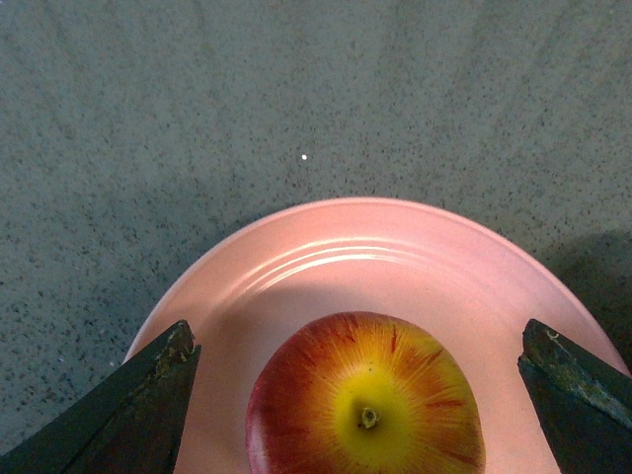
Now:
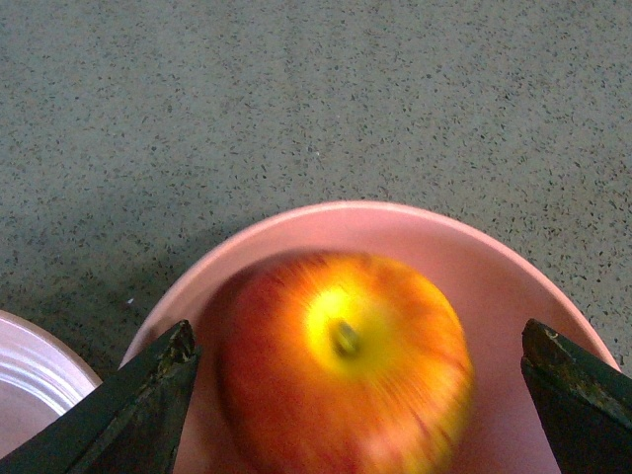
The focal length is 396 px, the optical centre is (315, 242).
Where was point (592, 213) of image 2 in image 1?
out of view
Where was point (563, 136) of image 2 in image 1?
out of view
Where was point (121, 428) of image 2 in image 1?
on the gripper
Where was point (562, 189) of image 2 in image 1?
out of view
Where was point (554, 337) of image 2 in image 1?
on the gripper
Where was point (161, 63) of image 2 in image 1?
[509, 92]
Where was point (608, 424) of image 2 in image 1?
on the gripper
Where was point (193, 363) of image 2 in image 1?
on the gripper
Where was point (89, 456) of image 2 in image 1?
on the gripper
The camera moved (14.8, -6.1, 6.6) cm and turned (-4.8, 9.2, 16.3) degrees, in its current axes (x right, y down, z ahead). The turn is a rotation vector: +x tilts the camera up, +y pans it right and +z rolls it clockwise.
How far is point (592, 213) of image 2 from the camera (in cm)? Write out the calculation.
Match in image 1: out of view, so can't triangulate
Depth ≈ 19.7 cm
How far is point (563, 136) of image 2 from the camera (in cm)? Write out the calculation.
Match in image 1: out of view, so can't triangulate
Depth ≈ 21.8 cm
